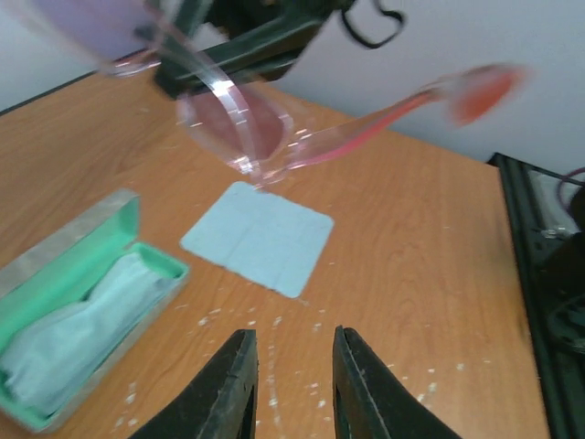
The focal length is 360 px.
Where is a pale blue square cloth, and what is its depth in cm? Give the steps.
Position in the image: (260, 235)
Opposite edges: (207, 211), (316, 260)
Size in the image = √((316 − 207)² + (260 − 211)²) = 120 px
Real size ≈ 13.8 cm
Depth = focal length × real size ÷ size in the image = 360 × 13.8 ÷ 120 = 41.4 cm
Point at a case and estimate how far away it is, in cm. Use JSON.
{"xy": [51, 276], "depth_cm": 25.9}
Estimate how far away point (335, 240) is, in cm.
42.8
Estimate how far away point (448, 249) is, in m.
0.457
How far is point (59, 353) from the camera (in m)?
0.272
